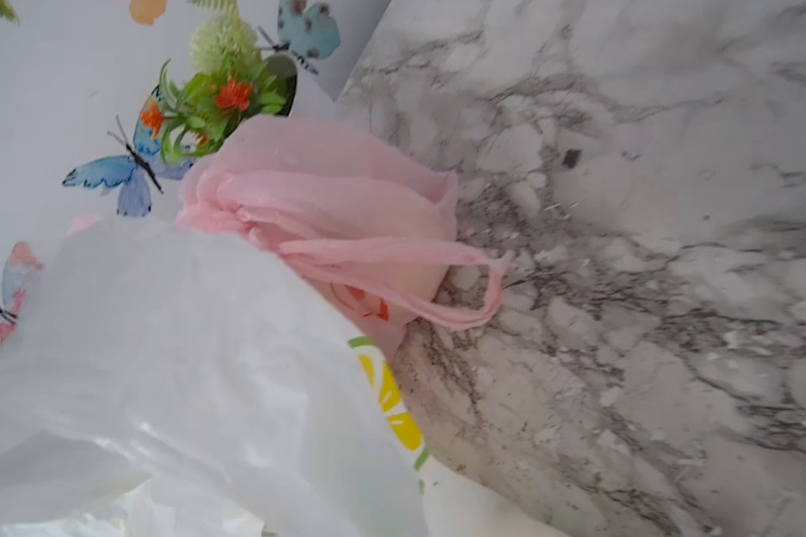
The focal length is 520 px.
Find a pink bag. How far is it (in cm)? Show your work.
Position in the image: (306, 186)
Edges: (227, 142), (494, 311)
Size in pixels = sqrt((494 - 227)^2 + (311 - 142)^2) = 316 px
Actual size: about 21.4 cm
Distance = focal length * actual size / size in pixels = 520 * 21.4 / 316 = 35.2 cm
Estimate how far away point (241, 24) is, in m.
0.436
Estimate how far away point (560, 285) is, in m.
0.338
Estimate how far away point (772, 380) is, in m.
0.249
